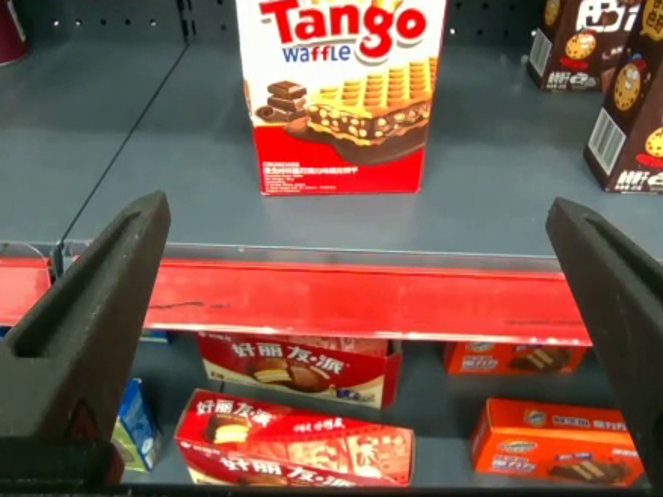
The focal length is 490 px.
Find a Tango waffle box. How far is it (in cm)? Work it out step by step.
Position in the image: (340, 11)
Edge pixels: (243, 74), (435, 74)
Apparent size = 435 - 243 = 192 px
Actual size ≈ 9.4 cm
Distance from the camera = focal length * actual size / apparent size = 490 * 9.4 / 192 = 24.0 cm
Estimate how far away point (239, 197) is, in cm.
28.5
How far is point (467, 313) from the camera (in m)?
0.249
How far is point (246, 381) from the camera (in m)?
0.612
